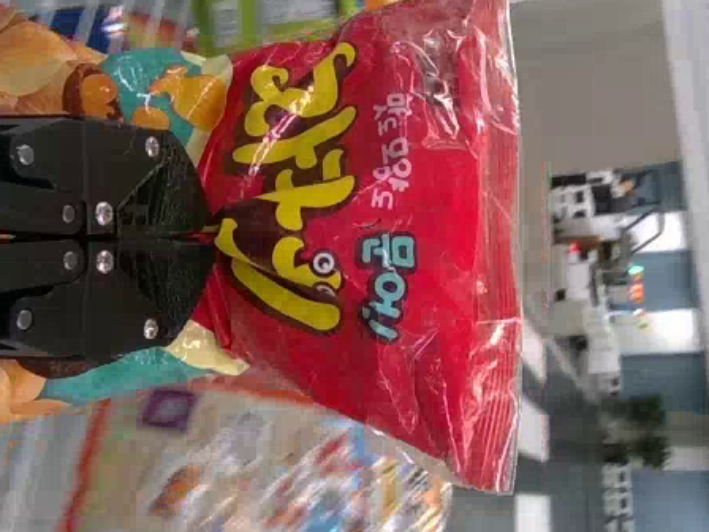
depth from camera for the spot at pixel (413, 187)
5.4 inches

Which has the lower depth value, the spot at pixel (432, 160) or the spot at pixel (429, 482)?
the spot at pixel (432, 160)

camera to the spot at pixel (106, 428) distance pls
14.4 inches

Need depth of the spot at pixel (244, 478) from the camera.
13.8 inches

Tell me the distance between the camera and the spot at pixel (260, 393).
14.4 inches

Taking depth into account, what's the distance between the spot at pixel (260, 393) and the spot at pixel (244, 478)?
1.8 inches

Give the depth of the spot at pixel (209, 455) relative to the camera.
13.8 inches

